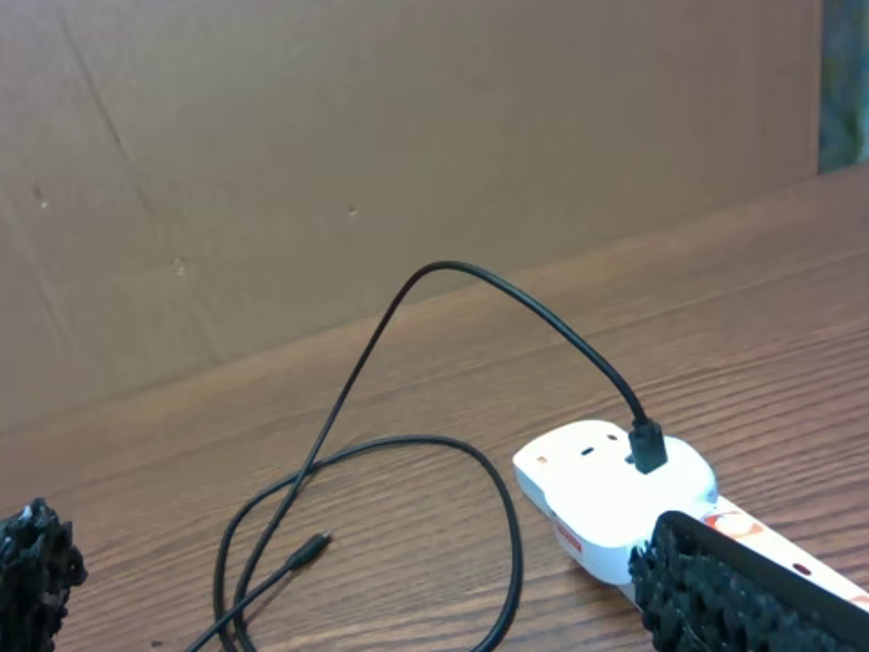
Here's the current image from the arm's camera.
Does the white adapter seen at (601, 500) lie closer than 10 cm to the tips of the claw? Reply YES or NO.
NO
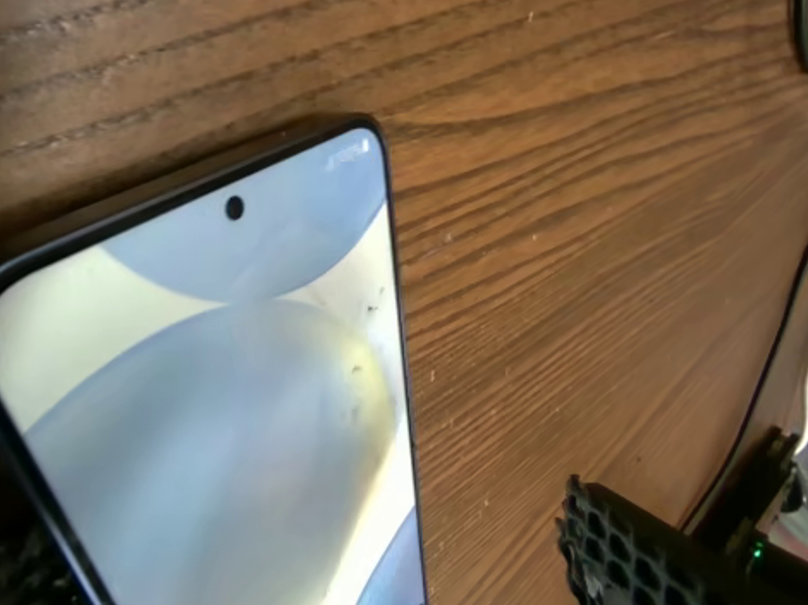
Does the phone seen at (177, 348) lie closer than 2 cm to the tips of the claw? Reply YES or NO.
NO
